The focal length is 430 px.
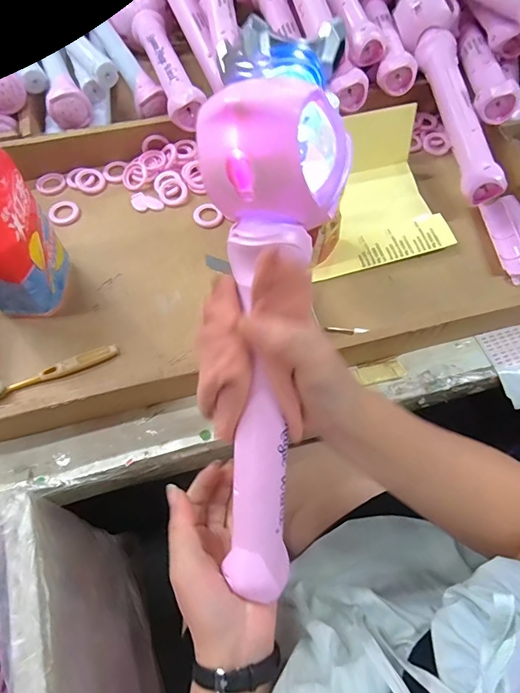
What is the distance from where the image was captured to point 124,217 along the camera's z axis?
0.54 meters

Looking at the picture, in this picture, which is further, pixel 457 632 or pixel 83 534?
pixel 83 534

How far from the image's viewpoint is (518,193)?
1.820 feet

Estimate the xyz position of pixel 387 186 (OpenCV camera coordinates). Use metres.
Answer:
(0.169, -0.213, 0.568)

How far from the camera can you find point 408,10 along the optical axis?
1.912 ft

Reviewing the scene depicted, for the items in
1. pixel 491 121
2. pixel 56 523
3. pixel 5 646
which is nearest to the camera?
pixel 5 646

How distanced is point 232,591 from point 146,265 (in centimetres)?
35.9

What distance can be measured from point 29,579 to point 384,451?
11.61 inches

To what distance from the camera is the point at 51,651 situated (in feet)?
1.04

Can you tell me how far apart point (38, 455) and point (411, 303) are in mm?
424

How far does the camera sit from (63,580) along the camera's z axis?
0.38 m

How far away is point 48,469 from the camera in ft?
1.33

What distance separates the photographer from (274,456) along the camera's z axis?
0.29 meters

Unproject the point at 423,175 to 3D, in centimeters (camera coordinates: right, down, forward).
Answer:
(21.9, -23.1, 57.3)

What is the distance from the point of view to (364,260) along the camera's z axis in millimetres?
510

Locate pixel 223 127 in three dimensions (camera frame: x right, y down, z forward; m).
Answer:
(-0.019, -0.113, 0.221)

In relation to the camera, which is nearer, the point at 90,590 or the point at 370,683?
the point at 370,683

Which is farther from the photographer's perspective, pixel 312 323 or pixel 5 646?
pixel 5 646

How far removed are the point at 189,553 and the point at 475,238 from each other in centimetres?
47.7

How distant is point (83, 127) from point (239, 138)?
0.47 meters

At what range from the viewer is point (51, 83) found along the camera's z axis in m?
0.57

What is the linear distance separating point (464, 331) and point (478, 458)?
166mm

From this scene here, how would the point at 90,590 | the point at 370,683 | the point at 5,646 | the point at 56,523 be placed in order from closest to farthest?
the point at 370,683 < the point at 5,646 < the point at 56,523 < the point at 90,590
